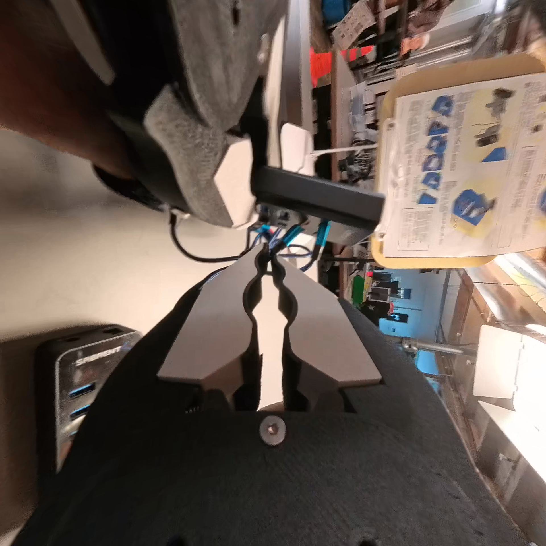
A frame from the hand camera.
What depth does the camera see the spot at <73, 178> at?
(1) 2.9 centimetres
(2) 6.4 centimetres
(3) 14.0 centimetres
3
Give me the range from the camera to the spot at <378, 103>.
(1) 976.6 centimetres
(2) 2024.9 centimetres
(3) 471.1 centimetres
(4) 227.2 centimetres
4
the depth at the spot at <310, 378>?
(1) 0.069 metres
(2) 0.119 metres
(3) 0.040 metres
1
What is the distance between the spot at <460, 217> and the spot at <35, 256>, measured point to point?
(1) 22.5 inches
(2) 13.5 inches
1
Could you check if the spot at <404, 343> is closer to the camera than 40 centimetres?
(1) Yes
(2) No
2
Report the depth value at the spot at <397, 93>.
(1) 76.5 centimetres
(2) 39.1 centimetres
2
